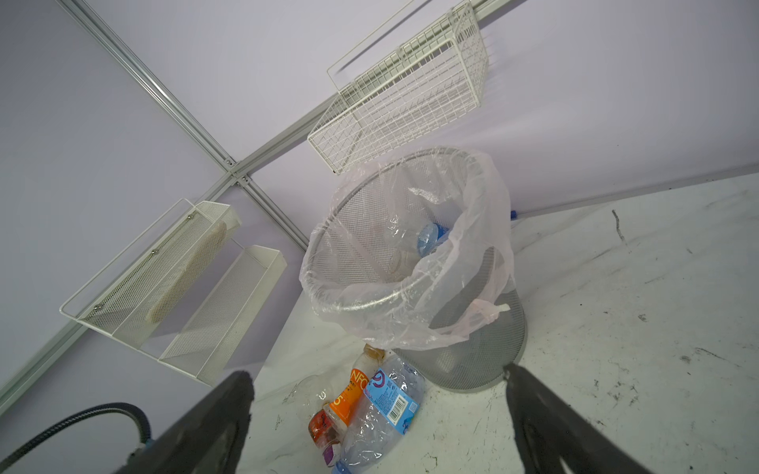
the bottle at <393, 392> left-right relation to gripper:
Right
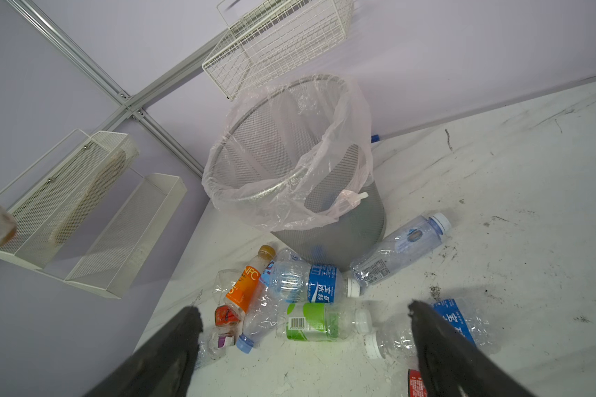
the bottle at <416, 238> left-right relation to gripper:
Right
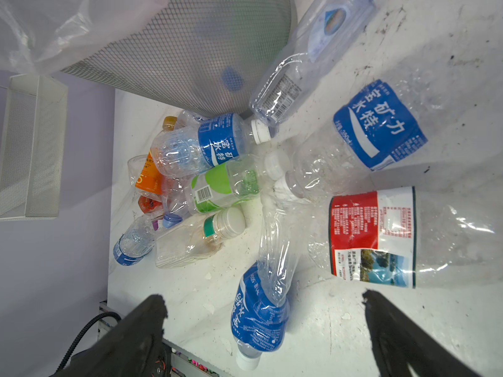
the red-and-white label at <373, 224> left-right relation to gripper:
Right
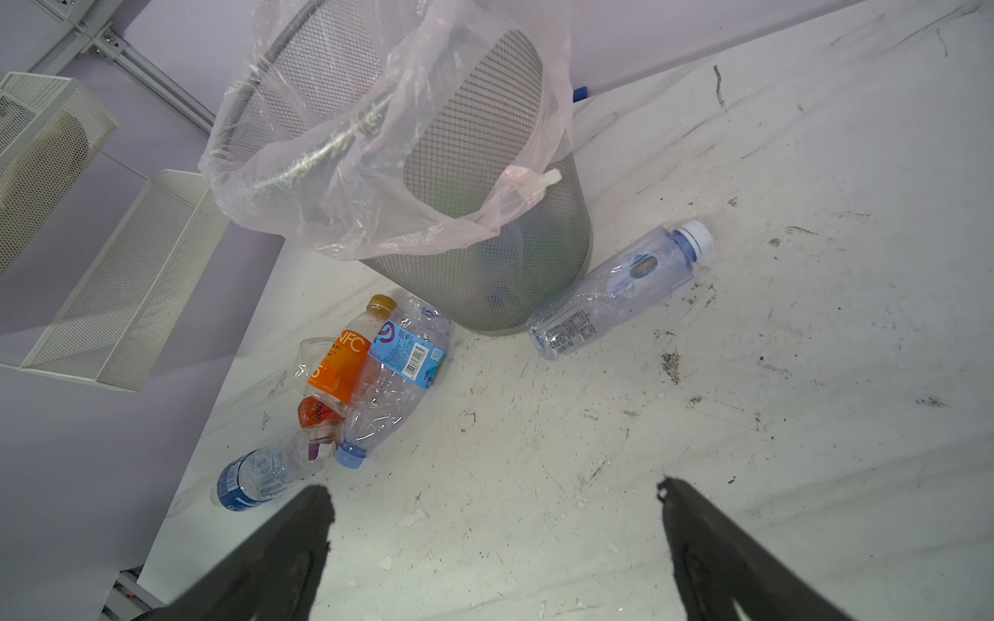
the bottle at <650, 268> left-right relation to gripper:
Right
